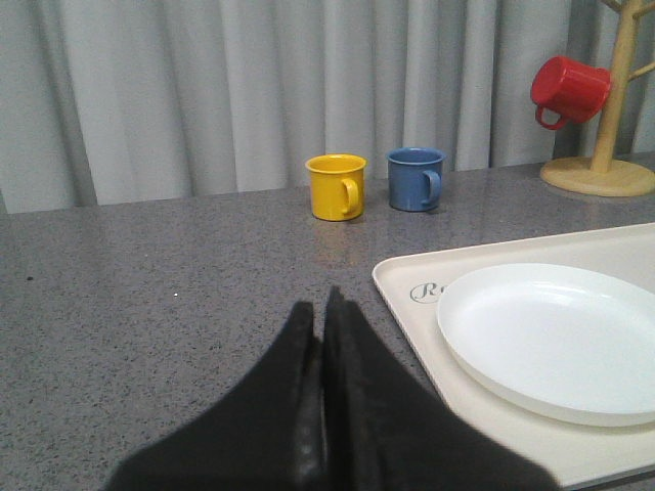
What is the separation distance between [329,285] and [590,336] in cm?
22.7

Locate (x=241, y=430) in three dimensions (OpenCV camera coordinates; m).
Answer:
(-0.011, 0.027, 0.066)

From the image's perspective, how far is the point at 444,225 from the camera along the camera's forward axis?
617mm

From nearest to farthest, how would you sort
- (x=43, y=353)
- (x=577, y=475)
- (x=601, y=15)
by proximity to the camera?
(x=577, y=475)
(x=43, y=353)
(x=601, y=15)

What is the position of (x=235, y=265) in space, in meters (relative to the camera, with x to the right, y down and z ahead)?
(-0.100, 0.046, 0.542)

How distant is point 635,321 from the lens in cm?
40.2

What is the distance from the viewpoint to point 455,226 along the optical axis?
0.613 m

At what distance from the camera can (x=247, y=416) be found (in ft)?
0.228

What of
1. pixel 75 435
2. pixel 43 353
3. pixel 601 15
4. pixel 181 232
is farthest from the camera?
pixel 601 15

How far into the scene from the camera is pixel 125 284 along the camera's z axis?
511mm

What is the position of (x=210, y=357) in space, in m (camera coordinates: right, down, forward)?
(-0.093, 0.106, 0.396)

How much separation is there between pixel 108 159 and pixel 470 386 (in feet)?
1.897

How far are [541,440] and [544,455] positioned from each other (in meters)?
0.011

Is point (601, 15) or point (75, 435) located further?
point (601, 15)

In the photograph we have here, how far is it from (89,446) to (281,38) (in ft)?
1.855

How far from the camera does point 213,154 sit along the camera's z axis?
0.754 metres

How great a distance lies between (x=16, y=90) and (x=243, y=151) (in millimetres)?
296

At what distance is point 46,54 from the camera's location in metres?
0.660

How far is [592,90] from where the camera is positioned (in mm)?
644

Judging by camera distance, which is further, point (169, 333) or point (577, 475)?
point (169, 333)

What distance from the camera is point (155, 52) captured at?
66.7 cm

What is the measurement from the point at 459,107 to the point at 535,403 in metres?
0.565

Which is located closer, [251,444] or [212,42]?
[251,444]
